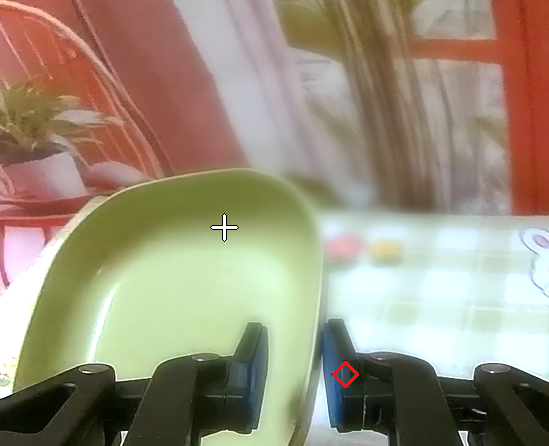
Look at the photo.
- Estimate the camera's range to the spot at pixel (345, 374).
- The spot at pixel (345, 374) is at a depth of 10.3 centimeters.
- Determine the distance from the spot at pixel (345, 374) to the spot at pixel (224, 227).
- Taking depth into account, the spot at pixel (345, 374) and the spot at pixel (224, 227) are 10.3 centimeters apart.
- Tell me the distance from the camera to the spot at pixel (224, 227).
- The estimated depth of the spot at pixel (224, 227) from the camera is 19.6 centimeters.
